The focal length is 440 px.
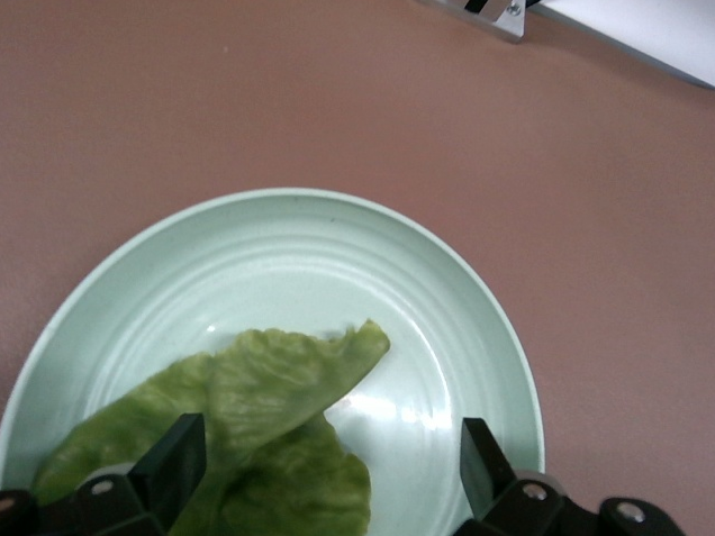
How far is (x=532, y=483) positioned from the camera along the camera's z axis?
105 millimetres

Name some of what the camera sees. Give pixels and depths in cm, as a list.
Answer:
- lettuce [258, 430]: 15.4 cm

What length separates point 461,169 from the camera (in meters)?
0.246

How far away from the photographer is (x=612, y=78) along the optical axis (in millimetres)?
315

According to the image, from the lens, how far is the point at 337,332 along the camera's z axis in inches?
7.41

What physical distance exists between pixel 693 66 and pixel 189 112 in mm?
382

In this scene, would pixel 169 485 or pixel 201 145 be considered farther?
pixel 201 145

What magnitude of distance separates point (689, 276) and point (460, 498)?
0.223 m

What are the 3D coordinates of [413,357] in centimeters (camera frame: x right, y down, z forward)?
(2.5, 4.0, 19.5)

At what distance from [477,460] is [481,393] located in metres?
0.073

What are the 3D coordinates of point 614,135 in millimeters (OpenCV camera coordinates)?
(177, -92, 298)

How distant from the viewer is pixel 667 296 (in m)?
0.271

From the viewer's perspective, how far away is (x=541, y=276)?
0.798 feet

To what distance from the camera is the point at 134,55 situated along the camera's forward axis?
0.203m

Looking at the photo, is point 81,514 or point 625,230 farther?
point 625,230

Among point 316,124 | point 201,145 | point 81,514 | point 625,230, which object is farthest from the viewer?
point 625,230

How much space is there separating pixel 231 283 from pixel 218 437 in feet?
0.199

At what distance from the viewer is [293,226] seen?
0.191 meters
